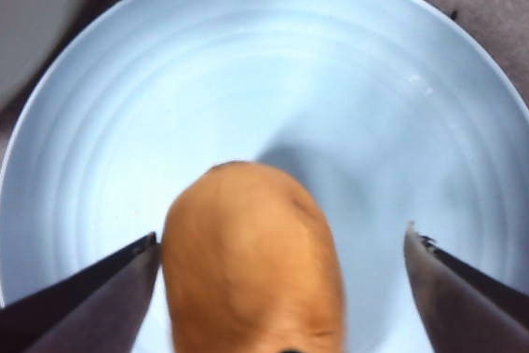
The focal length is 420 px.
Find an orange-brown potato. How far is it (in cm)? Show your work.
Pixel: (252, 275)
Edges: (164, 274), (339, 274)
Span in pixels = 339 - 164 = 175 px
Actual span: about 4.9 cm
Distance from the camera = focal length * actual span / span in pixels = 420 * 4.9 / 175 = 11.8 cm
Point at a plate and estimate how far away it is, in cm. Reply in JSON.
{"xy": [308, 68], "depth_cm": 16.5}
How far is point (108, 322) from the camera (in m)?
0.082
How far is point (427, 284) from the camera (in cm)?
10.0
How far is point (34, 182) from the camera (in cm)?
16.5
